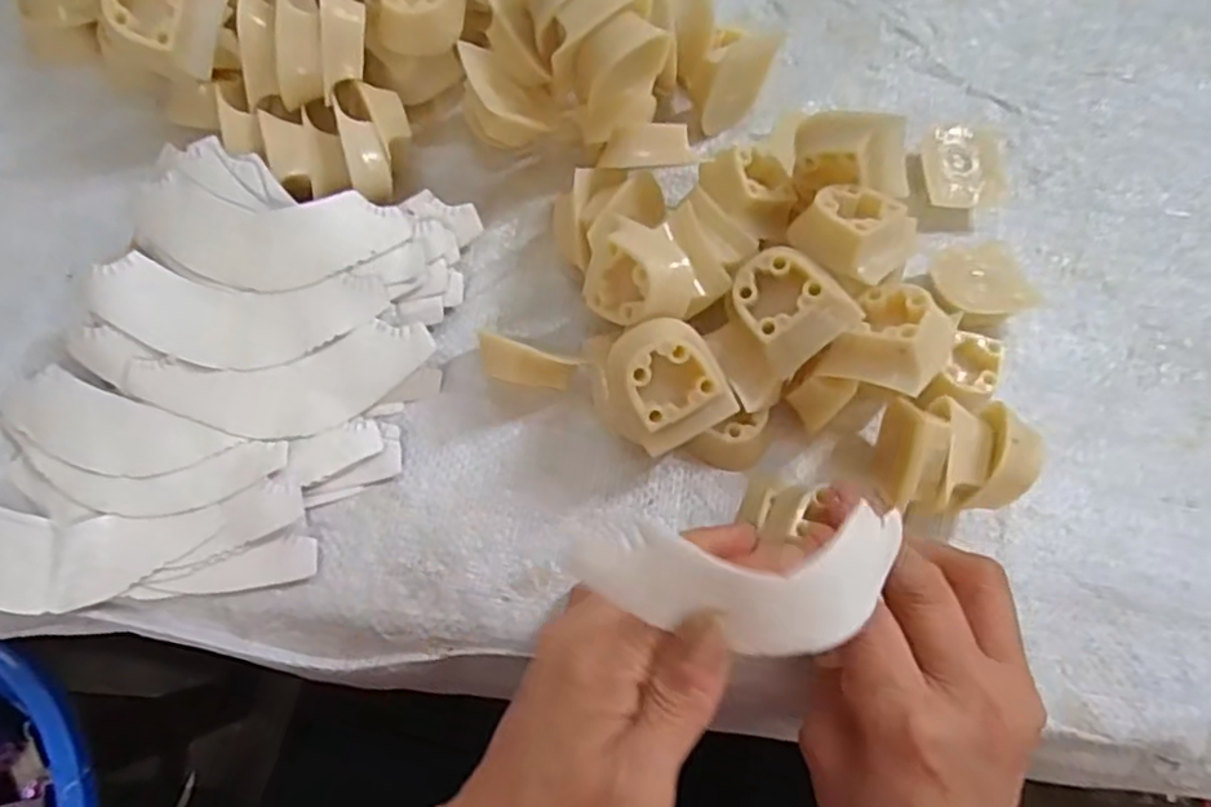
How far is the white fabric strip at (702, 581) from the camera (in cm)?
21.2
